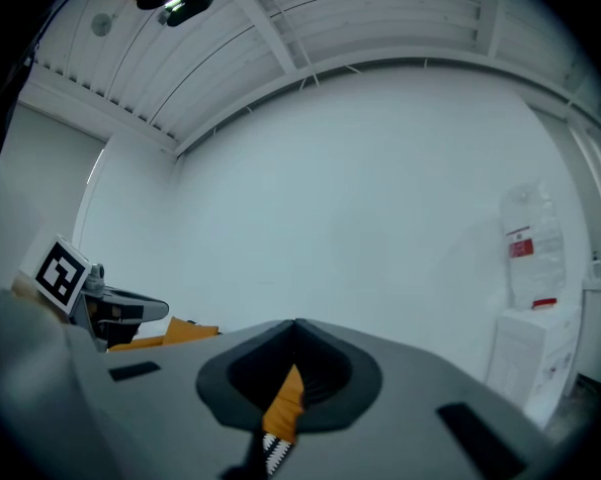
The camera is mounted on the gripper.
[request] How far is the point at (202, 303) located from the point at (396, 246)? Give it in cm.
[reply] About 129.0cm.
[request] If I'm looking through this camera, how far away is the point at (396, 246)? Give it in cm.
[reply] The camera is 59.1cm from the point at (396, 246).
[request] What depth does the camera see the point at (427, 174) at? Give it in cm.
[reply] About 57.3cm from the camera.
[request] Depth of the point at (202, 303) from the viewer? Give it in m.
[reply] It's roughly 0.982m from the lens.
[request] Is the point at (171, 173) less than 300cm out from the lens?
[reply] Yes.
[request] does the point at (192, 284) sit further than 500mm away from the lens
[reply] Yes.
